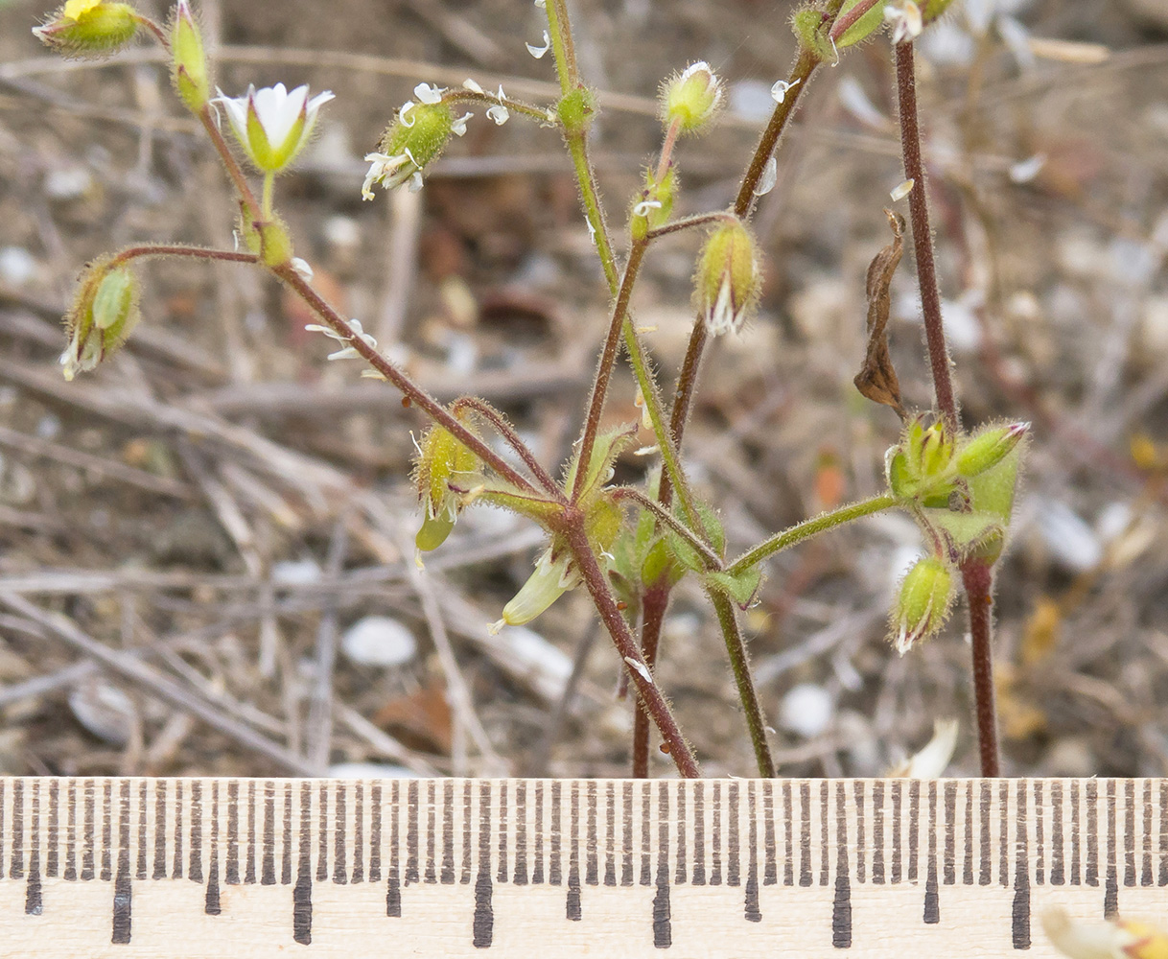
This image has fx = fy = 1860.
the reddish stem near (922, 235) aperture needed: 0.1 cm.
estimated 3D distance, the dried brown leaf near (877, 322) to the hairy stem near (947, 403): 0.7 cm.
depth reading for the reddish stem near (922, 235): 10.5 cm.
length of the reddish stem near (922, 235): 2.2 cm.
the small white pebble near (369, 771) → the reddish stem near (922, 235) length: 6.1 cm.
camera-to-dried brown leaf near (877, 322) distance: 10.4 cm.
